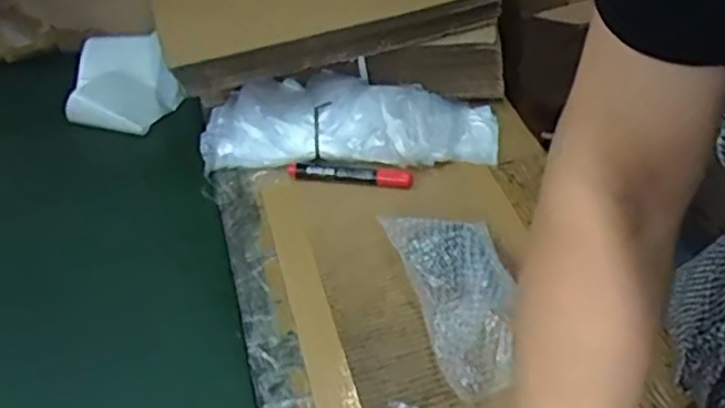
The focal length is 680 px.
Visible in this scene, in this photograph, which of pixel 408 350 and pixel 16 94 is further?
pixel 16 94

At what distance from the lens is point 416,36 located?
739mm

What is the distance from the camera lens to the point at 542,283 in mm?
345

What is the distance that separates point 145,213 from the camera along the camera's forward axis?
78.9cm

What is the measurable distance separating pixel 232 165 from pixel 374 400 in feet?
1.058

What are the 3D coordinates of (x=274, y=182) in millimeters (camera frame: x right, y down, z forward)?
(-95, -23, 731)

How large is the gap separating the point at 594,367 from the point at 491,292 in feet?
0.664

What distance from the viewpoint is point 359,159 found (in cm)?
71.3

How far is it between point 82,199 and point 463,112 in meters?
0.447

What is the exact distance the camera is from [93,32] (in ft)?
3.047

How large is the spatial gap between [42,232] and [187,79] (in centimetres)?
24.6

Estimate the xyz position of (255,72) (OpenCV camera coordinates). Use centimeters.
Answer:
(-11.4, -14.0, 72.3)

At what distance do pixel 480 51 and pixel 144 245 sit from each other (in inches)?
17.31

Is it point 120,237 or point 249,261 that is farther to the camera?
point 120,237

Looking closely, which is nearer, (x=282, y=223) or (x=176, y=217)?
(x=282, y=223)

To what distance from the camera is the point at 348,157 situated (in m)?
0.723

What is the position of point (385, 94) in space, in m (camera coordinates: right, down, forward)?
(0.024, -0.118, 0.737)

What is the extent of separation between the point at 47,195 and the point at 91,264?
0.099 m

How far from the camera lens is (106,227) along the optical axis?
77.4 centimetres

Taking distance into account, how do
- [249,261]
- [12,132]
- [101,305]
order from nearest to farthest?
[249,261] < [101,305] < [12,132]

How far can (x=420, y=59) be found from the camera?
2.482 feet

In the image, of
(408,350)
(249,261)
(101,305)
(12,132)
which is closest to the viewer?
(408,350)

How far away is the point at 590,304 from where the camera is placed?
0.339 metres
